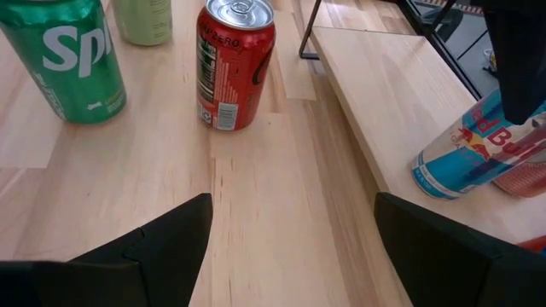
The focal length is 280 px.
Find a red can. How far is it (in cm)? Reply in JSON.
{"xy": [235, 64], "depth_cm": 21.9}
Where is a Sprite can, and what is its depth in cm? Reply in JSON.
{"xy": [68, 51], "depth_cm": 19.9}
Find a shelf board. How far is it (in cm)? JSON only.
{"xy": [375, 94], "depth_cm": 31.6}
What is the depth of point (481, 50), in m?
2.30
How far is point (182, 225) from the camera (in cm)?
7.8
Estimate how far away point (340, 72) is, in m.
0.32
